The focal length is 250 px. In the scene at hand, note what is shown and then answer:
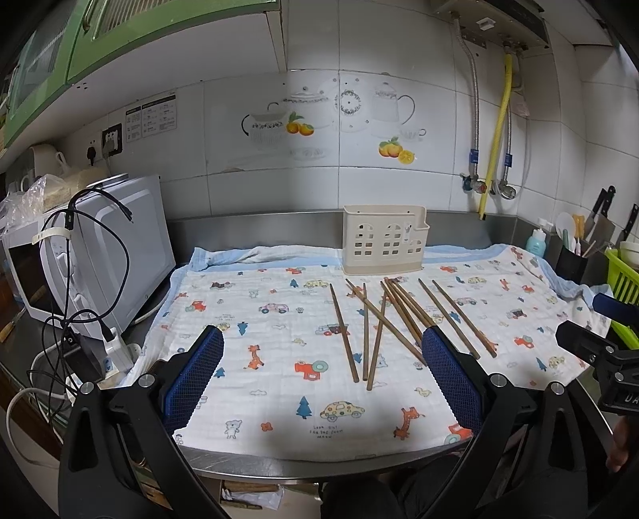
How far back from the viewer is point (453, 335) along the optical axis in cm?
35.2

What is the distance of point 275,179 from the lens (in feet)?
1.860

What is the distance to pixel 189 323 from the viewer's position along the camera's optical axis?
379 mm

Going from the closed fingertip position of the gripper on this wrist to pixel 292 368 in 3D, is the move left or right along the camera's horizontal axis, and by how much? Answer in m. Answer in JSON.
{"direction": "left", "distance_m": 0.040}

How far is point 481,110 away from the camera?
0.508m

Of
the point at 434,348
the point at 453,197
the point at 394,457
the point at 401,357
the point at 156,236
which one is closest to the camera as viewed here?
the point at 434,348

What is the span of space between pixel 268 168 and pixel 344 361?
458 millimetres

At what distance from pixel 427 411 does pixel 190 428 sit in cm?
28.4

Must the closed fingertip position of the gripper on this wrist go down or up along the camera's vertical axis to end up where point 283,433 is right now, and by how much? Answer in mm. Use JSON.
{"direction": "down", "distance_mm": 158}

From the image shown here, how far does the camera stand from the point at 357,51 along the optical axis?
1.430 feet

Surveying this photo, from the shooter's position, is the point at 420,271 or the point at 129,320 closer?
the point at 129,320

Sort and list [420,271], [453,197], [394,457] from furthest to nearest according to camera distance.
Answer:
[453,197] > [420,271] > [394,457]

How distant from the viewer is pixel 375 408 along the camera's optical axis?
250mm

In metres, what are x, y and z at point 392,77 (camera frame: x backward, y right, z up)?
(-0.471, 0.174, 0.451)

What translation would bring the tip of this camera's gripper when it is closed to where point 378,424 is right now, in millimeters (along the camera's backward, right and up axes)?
(-99, 64, -154)

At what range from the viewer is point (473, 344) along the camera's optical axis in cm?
32.9

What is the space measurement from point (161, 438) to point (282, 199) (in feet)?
1.923

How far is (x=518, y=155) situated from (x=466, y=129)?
0.249 meters

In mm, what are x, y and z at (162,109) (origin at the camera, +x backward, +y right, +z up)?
(-440, -407, 381)

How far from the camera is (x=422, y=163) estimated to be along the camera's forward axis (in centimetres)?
57.8

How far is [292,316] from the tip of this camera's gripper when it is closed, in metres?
0.292

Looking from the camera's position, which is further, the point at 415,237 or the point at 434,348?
the point at 415,237

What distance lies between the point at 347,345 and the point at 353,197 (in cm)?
38.6

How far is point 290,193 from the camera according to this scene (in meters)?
0.586

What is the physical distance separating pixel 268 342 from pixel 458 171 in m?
0.646

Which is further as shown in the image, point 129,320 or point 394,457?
point 129,320

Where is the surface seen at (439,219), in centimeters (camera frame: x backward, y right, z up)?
(-62.9, 32.9, 10.9)
